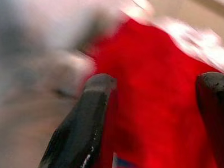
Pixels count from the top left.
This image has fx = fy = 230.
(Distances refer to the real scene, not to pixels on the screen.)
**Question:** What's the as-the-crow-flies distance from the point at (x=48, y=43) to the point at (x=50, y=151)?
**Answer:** ~23.4 cm

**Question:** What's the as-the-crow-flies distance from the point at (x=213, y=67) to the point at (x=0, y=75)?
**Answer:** ~24.7 cm

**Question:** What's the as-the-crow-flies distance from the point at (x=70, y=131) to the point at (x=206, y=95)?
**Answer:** ~5.2 cm

